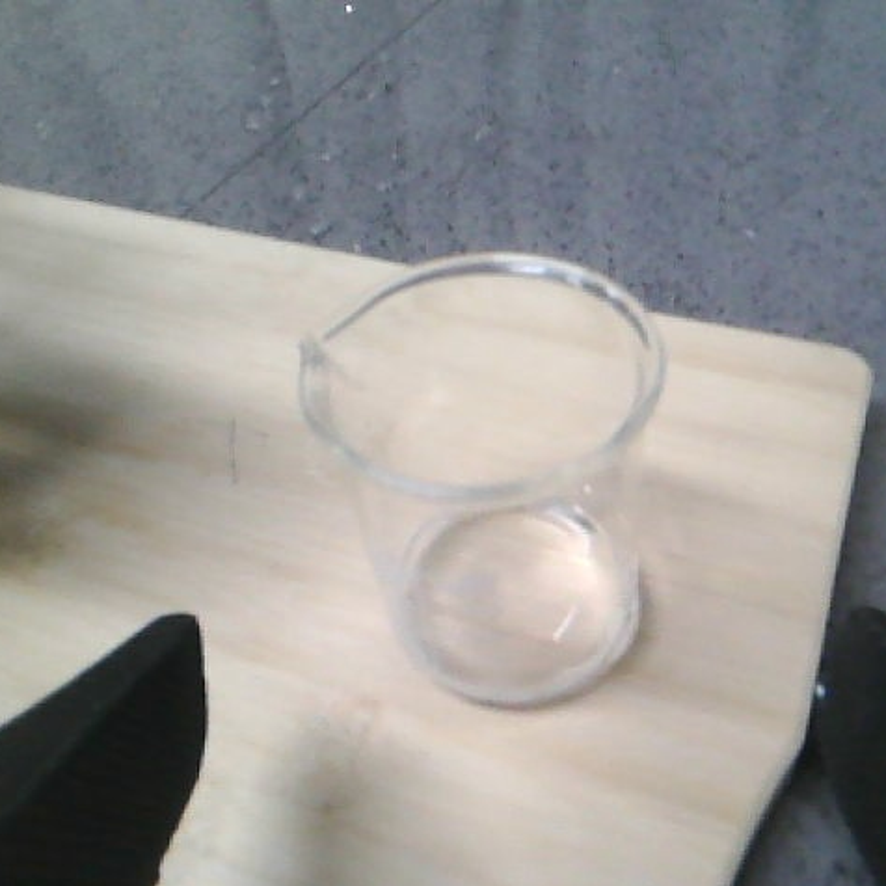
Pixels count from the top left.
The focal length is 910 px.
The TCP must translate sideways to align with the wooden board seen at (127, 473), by 8.4 centimetres left.
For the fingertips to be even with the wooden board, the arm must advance 7.8 centimetres.
